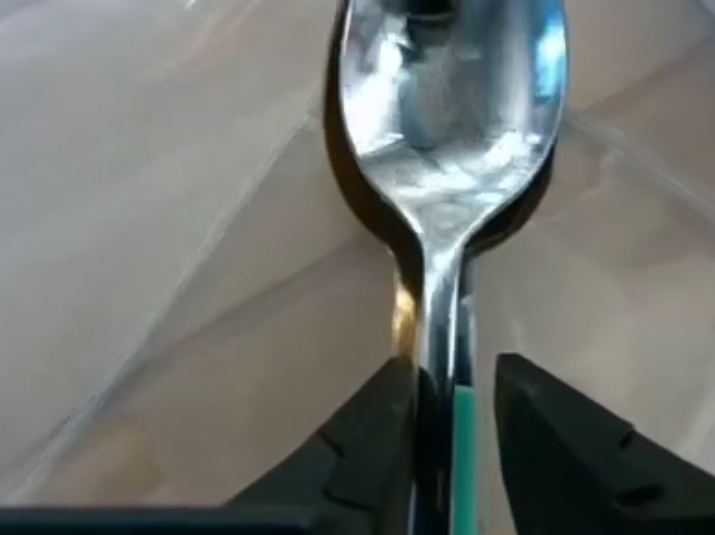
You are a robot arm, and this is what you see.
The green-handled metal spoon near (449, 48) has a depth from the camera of 11 cm.
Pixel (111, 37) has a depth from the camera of 13 cm.
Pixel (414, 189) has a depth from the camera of 10 cm.
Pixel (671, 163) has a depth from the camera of 14 cm.
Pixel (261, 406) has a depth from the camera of 13 cm.
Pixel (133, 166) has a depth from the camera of 13 cm.
